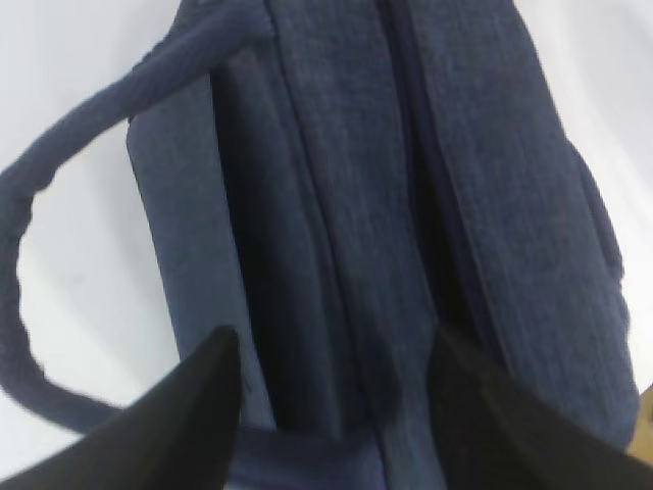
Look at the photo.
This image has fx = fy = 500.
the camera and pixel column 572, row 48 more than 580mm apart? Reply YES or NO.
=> NO
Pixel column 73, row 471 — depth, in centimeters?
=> ~6.3cm
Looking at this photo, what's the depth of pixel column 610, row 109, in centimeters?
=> ~44.0cm
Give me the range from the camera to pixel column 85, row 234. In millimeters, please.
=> ~277mm
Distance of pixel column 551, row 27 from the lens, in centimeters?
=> ~42.3cm
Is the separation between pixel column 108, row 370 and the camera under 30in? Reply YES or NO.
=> YES
